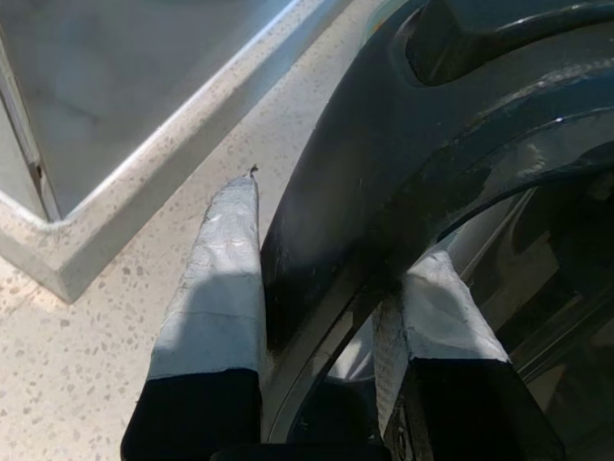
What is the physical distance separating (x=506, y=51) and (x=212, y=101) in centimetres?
24.3

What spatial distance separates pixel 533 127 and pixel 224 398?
60 millimetres

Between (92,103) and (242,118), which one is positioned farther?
(242,118)

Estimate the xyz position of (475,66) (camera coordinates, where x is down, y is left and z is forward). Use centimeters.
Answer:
(-2.6, -2.6, 8.4)

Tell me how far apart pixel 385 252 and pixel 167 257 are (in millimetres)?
223

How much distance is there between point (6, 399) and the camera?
236 mm

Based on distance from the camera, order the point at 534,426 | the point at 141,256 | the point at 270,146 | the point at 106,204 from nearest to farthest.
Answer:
1. the point at 534,426
2. the point at 106,204
3. the point at 141,256
4. the point at 270,146

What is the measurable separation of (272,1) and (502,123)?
293 mm

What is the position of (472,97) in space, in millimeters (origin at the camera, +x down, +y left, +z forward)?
(-20, -25, 82)

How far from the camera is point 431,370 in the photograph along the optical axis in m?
0.08

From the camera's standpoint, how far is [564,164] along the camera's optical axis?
83mm

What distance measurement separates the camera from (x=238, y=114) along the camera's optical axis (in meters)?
0.34

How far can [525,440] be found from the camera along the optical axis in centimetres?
7.3

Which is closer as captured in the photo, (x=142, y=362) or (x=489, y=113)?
(x=489, y=113)

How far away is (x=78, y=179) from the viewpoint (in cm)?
23.5

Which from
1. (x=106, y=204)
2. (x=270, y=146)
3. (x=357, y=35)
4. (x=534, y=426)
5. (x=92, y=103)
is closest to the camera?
(x=534, y=426)

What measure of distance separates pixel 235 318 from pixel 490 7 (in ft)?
0.21

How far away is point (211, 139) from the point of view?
0.32 m

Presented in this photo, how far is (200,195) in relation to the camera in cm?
31.9

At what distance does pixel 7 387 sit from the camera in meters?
0.24

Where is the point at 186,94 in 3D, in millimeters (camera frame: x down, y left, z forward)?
(-77, 69, 293)

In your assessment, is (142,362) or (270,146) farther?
(270,146)

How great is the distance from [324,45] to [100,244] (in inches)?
9.70
